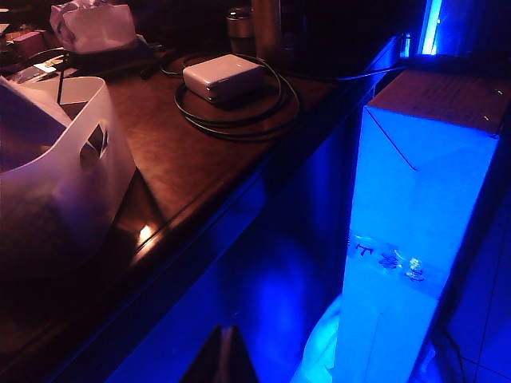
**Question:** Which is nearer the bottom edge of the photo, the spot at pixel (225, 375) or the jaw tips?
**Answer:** the spot at pixel (225, 375)

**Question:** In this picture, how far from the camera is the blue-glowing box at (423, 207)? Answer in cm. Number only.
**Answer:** 36.6

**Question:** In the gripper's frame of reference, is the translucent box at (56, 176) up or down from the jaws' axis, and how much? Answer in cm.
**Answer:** 2.4 down

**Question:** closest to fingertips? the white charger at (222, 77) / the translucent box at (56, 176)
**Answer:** translucent box

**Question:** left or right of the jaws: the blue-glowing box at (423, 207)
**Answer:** right

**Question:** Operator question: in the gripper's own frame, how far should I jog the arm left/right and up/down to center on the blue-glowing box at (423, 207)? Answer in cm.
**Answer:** 16.8 right; 12.4 down

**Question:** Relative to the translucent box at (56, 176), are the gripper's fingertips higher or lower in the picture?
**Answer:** lower

